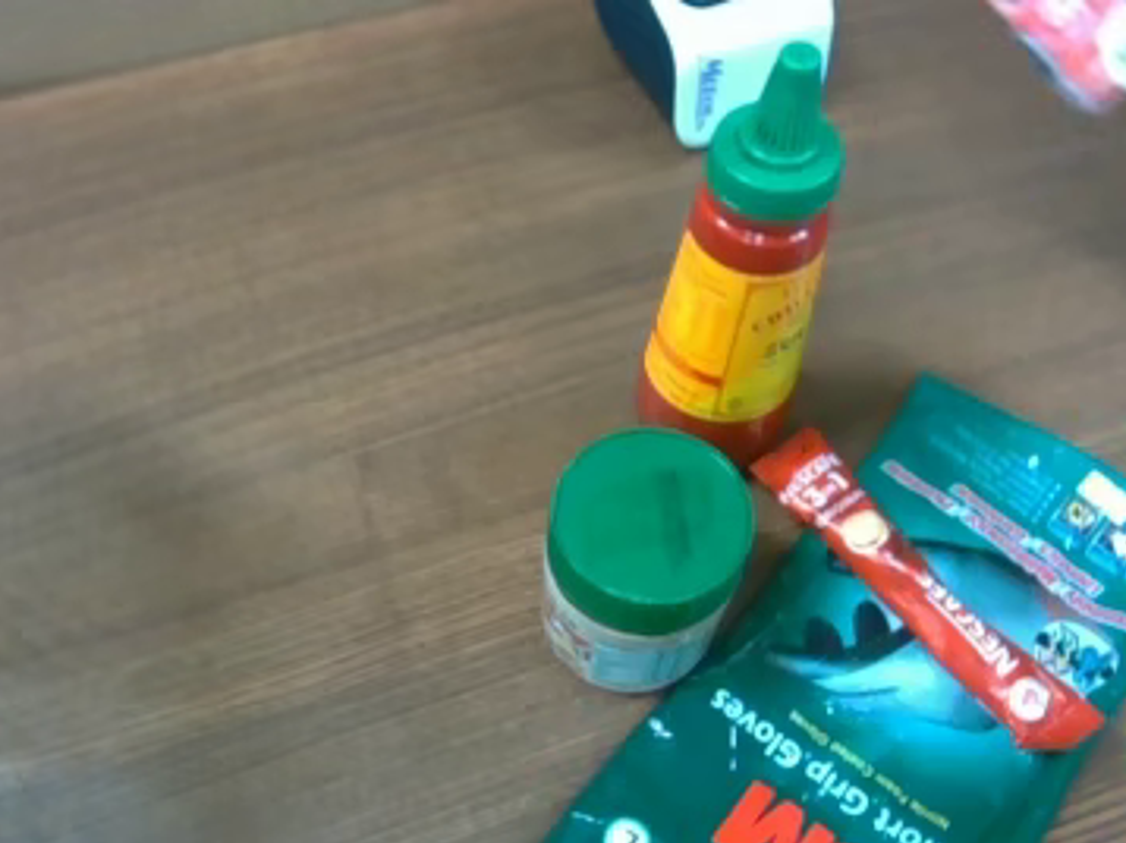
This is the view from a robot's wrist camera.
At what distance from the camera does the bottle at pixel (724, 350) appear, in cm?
That's 35.7cm.
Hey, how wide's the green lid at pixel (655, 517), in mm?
It's about 64mm across.
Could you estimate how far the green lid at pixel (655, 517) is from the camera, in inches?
Close to 12.9in.
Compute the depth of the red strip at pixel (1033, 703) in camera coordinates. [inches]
Its depth is about 14.6in.
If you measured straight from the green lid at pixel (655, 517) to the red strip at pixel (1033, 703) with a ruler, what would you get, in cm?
It comes to 16.3cm.
